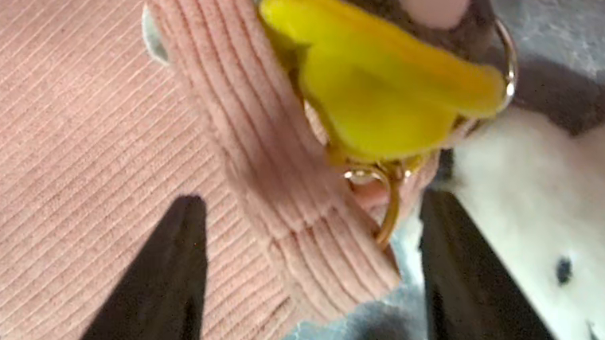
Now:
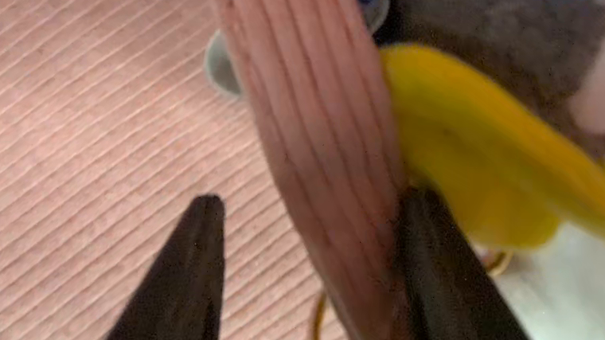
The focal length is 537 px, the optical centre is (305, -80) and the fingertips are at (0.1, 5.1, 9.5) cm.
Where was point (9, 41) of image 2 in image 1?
[40, 24]
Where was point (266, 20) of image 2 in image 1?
out of view
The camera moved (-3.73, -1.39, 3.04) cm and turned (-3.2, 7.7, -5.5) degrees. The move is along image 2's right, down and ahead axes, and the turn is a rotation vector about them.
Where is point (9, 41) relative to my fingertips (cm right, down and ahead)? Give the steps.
Same point in image 1: (40, 24)
Lens distortion: small
Corrected for the turn = (40, 24) rotated by (3.2, -7.7, 5.5) degrees = (-62, -31)
Parallax in y = -31 - 41 = -72 px
Pixels from centre = -31 - (-80) = 49 px
Depth = (focal length * move down - pixels from centre * move ahead) / parallax = (537 * (-1.39) - 49 * 3.04) / (-72) = (-746.43 - 148.96) / (-72) = -895.39 / (-72) = 12.4 cm
Right of the camera ≈ -6.9 cm
Down from the camera ≈ 2.6 cm
From the fingertips = (right, down, depth) - fingertips = (-6.9, 2.6, 12.4) - (0.1, 5.1, 9.5) = (-7.0, -2.5, 2.9) cm
Between the fingers? no
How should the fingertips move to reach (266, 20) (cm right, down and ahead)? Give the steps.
Same point in image 1: out of view, so can't triangulate
Depth by eye ≈ 7.9 cm
Right of the camera = (x - centre x) * depth / focal length = (266 - 305) * 7.9 / 537 = -0.6 cm
Down from the camera = (y - centre y) * depth / focal length = (20 - (-80)) * 7.9 / 537 = 1.5 cm
From the fingertips = (right, down, depth) - fingertips = (-0.6, 1.5, 7.9) - (0.1, 5.1, 9.5) = (-0.7, -3.6, -1.6) cm
Between the fingers? no
